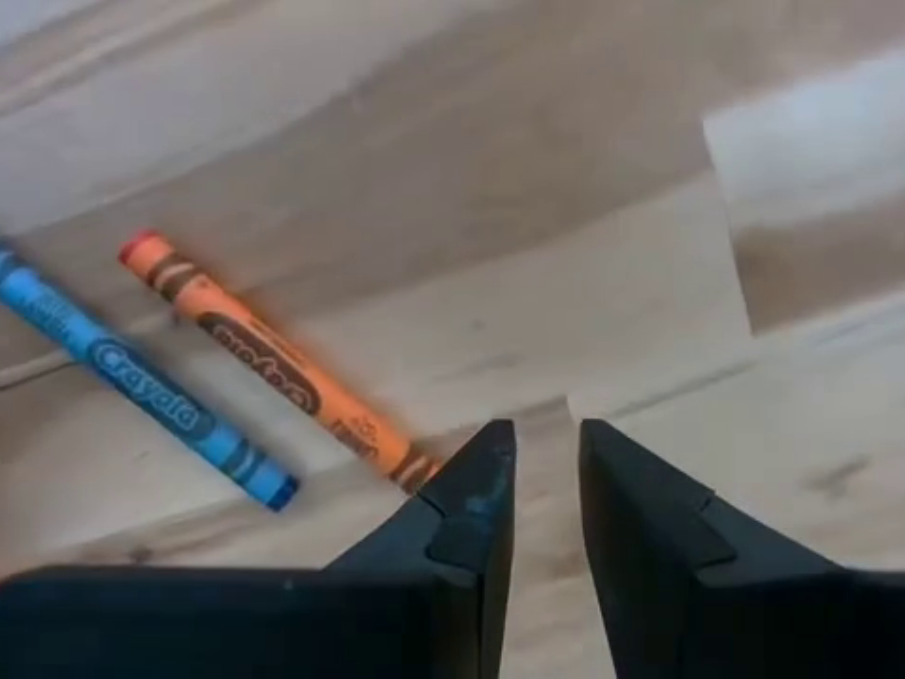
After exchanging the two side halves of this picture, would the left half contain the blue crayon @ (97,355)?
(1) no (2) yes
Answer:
(1) no
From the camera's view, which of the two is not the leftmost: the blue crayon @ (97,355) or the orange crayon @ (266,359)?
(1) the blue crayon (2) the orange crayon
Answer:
(2) the orange crayon
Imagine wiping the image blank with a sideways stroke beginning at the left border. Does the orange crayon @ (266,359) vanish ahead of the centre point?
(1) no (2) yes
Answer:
(2) yes
